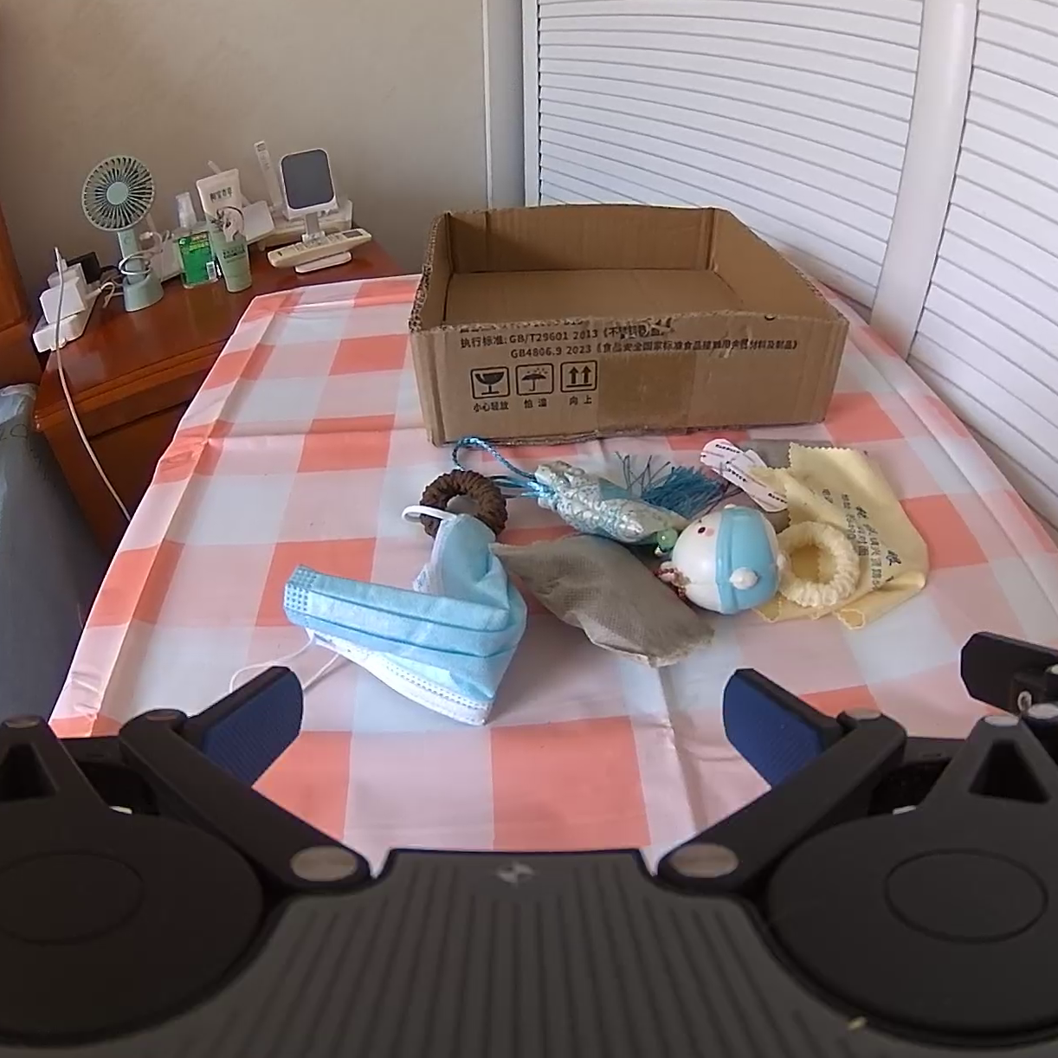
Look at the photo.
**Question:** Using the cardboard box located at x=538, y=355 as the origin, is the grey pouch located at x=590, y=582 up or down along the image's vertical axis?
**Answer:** down

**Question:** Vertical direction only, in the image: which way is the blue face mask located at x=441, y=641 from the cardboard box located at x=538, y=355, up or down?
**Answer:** down

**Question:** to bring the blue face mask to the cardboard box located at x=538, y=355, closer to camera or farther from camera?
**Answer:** farther

